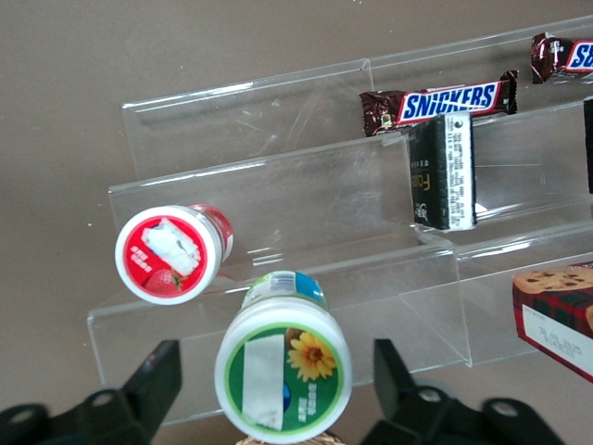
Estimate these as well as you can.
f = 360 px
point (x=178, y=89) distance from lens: 35.2 centimeters
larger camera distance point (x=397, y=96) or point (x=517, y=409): Point (x=397, y=96)
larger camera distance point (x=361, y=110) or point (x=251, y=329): Point (x=361, y=110)
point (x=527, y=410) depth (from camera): 9.0 centimeters
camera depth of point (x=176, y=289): 19.4 centimeters
